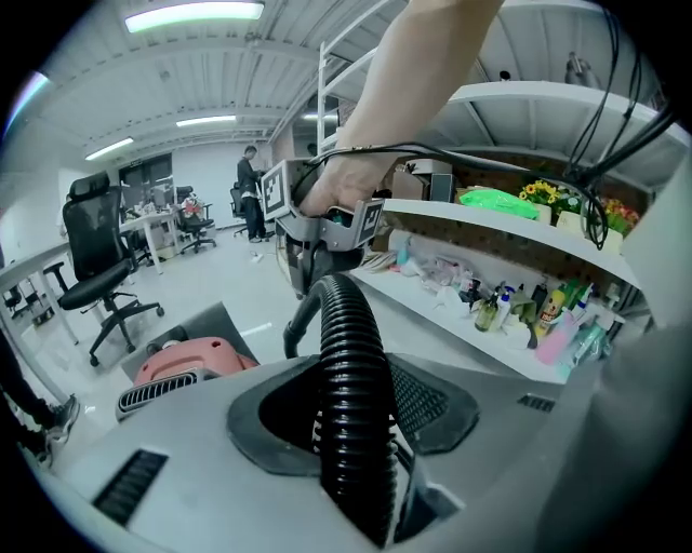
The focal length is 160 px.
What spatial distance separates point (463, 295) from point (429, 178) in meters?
0.664

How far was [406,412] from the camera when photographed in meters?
0.068

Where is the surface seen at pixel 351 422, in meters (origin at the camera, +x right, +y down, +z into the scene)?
(0.001, 0.076, 0.068)

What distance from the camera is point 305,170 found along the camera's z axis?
0.192 meters

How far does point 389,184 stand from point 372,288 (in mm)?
965

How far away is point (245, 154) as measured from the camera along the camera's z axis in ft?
6.349

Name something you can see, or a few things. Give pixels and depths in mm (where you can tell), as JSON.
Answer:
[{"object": "hose", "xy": [351, 400], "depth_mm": 74}, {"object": "vacuum cleaner", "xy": [193, 363]}]

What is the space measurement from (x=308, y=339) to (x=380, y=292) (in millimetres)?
585

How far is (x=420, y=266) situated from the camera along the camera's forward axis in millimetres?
862

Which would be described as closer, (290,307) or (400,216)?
(290,307)

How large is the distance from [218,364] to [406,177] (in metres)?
0.777

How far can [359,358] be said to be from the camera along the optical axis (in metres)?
0.085

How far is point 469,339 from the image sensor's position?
0.523 m

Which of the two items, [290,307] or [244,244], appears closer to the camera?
[290,307]

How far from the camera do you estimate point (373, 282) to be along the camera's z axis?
92.3cm

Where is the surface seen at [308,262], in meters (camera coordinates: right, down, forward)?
(-0.057, -0.017, 0.220)

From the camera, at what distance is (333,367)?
0.274ft

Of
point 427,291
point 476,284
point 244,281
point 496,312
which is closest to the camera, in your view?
point 496,312
